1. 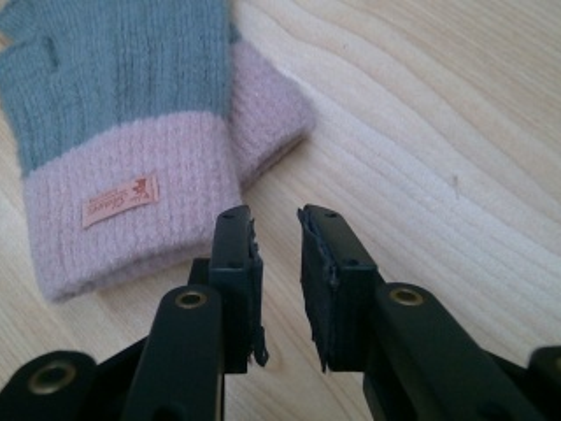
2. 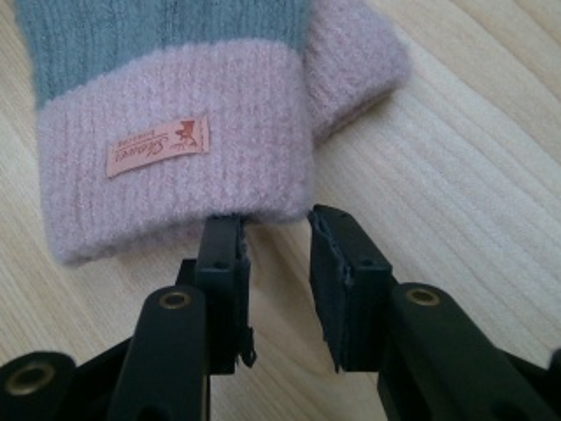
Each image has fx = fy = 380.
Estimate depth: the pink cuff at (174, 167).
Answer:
~10.5 cm
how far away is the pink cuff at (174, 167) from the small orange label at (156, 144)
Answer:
~0.9 cm
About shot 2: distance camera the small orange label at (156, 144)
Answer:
~10.5 cm
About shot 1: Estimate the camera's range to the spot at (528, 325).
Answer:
~15.0 cm
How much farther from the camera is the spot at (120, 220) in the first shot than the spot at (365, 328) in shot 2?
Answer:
6.0 cm
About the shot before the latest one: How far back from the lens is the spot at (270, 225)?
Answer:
~15.6 cm
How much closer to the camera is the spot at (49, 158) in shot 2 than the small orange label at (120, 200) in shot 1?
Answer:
3.0 cm
